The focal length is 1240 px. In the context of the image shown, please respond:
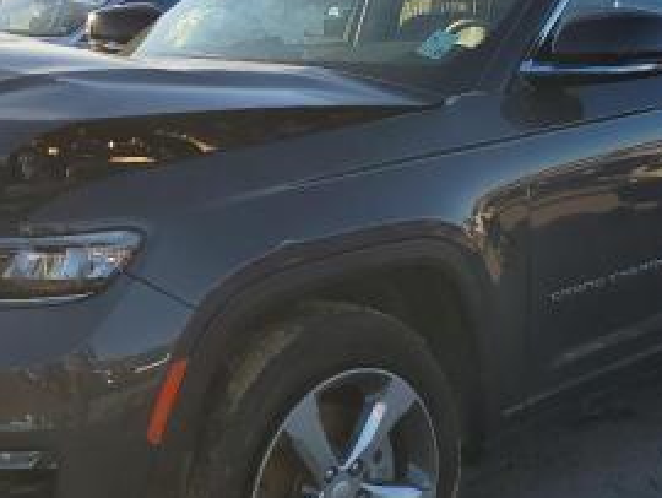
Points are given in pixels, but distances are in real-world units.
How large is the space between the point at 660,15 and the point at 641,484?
1.64 meters

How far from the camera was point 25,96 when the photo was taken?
2683 mm

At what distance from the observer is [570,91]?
138 inches

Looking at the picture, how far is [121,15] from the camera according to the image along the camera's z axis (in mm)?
4874

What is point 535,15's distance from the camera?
349 centimetres

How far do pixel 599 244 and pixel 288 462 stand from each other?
3.90 feet

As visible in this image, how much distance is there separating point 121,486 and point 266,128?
2.83ft

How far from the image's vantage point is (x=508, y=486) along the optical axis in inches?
164

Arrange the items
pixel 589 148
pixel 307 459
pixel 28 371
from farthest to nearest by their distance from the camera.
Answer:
pixel 589 148
pixel 307 459
pixel 28 371

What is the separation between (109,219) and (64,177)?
154mm

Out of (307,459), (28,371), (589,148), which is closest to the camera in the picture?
(28,371)

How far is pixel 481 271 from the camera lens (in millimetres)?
3239

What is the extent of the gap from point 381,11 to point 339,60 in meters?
0.31

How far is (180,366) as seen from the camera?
2.62 meters

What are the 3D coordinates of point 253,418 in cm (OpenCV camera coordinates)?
(-17, 38, 277)

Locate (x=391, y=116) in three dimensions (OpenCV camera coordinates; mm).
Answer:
(150, -331, 3109)

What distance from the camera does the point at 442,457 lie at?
3242 mm

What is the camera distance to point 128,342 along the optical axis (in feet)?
8.35

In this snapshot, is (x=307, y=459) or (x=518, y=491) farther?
(x=518, y=491)

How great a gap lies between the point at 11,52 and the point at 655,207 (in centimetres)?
195

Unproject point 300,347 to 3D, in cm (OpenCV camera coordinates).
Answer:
(-7, 22, 286)

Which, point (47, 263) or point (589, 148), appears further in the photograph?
point (589, 148)

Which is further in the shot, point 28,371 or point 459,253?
point 459,253
